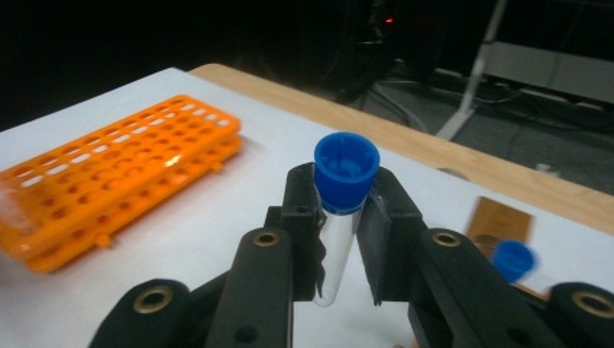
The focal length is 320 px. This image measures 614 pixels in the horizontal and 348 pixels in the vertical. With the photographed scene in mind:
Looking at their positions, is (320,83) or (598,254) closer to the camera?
(598,254)

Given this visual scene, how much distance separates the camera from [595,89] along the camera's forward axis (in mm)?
1289

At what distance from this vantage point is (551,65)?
52.17 inches

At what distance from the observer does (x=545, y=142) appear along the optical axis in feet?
4.849

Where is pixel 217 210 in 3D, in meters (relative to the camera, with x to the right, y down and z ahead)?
(-0.093, 0.040, 0.332)

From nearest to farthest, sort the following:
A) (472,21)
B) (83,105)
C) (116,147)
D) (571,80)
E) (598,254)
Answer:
(598,254) < (116,147) < (83,105) < (571,80) < (472,21)

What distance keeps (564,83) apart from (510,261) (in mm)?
1626

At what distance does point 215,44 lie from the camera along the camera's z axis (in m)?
1.492

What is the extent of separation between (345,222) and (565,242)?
318 millimetres

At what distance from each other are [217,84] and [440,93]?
63.74 inches

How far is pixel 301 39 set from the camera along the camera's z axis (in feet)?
4.949

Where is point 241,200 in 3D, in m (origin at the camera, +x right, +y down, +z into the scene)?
(-0.071, 0.030, 0.344)

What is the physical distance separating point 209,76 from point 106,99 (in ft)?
0.628

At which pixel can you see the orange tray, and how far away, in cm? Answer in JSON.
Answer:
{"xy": [109, 189], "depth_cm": 30.1}

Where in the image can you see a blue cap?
[341,210]

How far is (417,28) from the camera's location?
171.6 cm

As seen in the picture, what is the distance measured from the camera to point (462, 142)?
148.2cm

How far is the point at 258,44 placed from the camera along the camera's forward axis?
160.0 cm

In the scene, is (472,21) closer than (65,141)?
No
